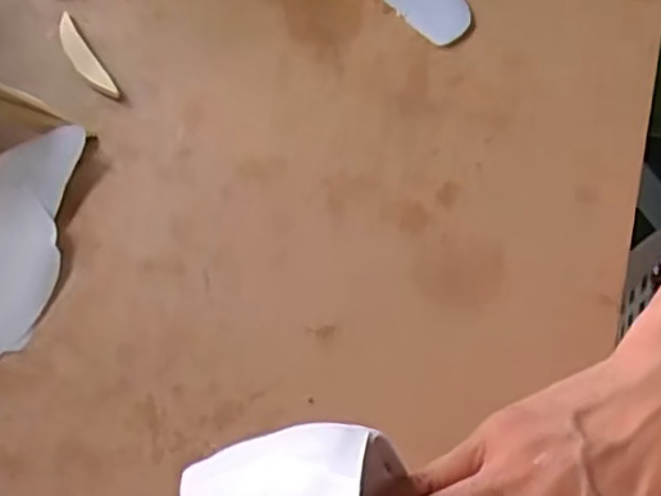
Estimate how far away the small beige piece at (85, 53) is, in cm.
40.6
